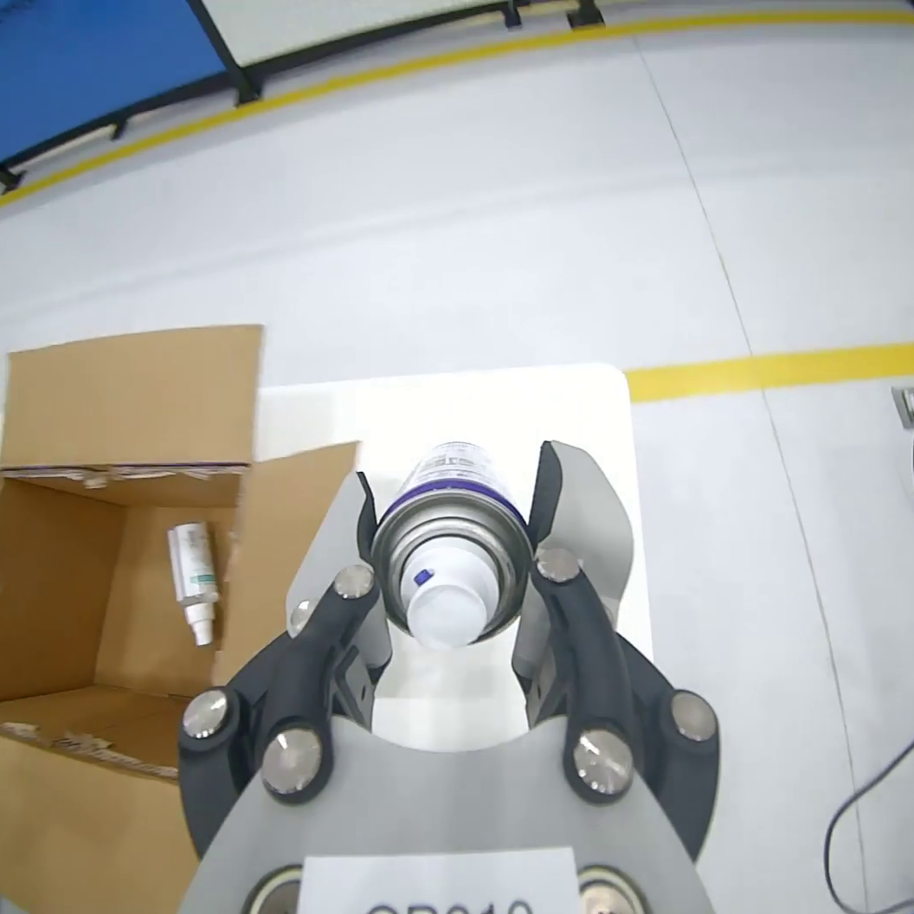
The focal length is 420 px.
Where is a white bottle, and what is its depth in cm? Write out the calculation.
Position in the image: (189, 547)
Opposite edges: (184, 523), (206, 644)
Apparent size = sqrt((206 - 184)^2 + (644 - 523)^2) = 123 px
Real size ≈ 13.2 cm
Depth = focal length * real size / apparent size = 420 * 13.2 / 123 = 45.1 cm
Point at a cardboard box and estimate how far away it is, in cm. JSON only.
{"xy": [67, 661], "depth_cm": 44.4}
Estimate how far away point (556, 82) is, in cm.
154.0
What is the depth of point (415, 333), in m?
1.295
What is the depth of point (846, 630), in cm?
85.0
